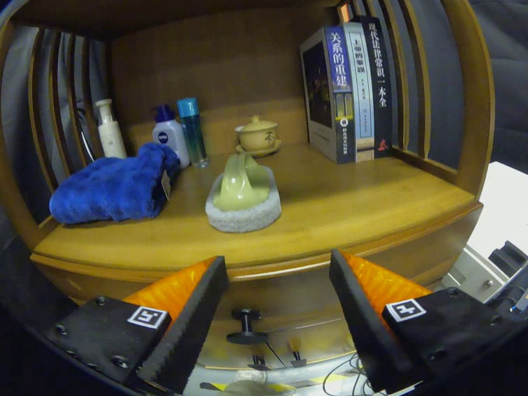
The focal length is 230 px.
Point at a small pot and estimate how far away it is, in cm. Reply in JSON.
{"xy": [257, 135], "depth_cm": 41.0}
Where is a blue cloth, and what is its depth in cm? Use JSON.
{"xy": [114, 191], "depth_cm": 21.4}
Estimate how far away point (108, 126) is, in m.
0.35
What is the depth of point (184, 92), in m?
0.45
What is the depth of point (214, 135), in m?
0.49
